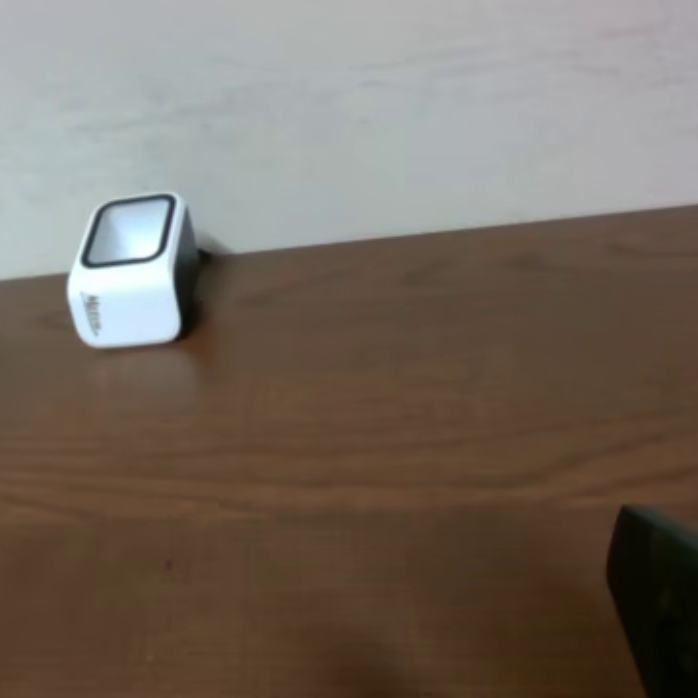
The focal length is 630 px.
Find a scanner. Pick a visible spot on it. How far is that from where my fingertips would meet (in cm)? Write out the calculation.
Where the fingertips would meet: pixel (274, 577), depth: about 9.5 cm
Scanner: pixel (132, 272), depth: about 46.1 cm
Forward = object depth - fingertip depth = 46.1 - 9.5 = 36.6 cm
Right of the fingertips: about -10.4 cm
Down from the fingertips: about -8.9 cm
Distance = sqrt(forward^2 + right^2 + down^2) = sqrt(36.6^2 + (-10.4)^2 + (-8.9)^2) = 39.1 cm
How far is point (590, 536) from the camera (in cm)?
28.3
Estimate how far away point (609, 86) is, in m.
0.492
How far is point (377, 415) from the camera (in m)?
0.381
